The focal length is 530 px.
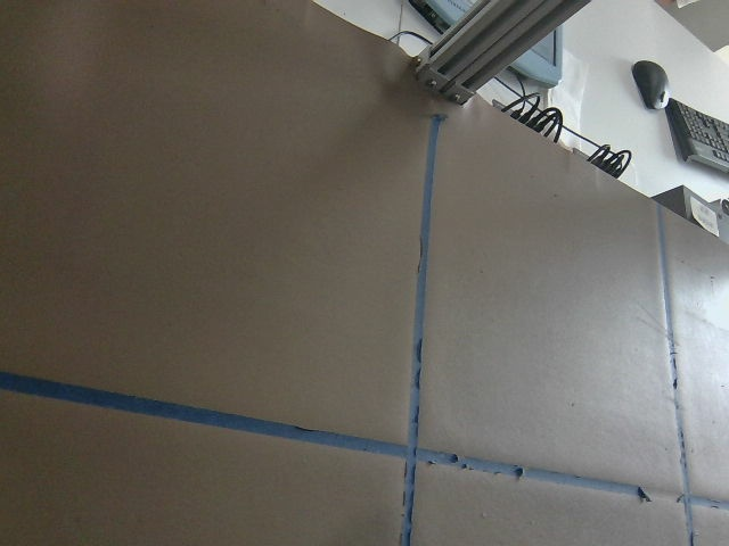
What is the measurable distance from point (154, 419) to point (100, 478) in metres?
0.04

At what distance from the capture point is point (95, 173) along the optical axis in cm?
36.4

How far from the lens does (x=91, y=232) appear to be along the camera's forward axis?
35.3 centimetres

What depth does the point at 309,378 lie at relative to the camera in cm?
40.7

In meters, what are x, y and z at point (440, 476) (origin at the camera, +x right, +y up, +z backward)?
(0.063, -0.169, -0.446)

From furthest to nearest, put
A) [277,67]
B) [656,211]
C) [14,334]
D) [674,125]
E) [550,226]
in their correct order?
1. [674,125]
2. [656,211]
3. [550,226]
4. [277,67]
5. [14,334]

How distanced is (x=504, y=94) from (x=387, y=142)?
0.37 meters

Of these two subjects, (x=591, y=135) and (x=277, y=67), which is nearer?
(x=277, y=67)

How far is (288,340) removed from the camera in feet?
1.33

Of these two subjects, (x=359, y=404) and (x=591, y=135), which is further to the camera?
(x=591, y=135)

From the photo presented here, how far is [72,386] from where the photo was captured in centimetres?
32.4

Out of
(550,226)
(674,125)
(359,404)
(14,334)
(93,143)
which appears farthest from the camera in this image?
(674,125)

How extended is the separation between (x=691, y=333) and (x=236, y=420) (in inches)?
25.08

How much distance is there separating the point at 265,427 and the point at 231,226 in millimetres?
152

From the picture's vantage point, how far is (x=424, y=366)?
0.47 m

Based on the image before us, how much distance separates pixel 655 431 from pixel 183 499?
1.754 ft

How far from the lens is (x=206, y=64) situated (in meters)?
0.43

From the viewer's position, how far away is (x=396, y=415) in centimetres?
44.0

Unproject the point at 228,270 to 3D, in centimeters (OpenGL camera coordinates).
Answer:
(-10.2, 0.4, -39.6)

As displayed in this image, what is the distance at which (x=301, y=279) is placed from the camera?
1.399ft

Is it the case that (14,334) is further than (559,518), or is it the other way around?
(559,518)

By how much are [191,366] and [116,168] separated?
14.9 centimetres

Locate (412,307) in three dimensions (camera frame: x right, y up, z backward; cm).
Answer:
(4.3, -2.9, -47.8)
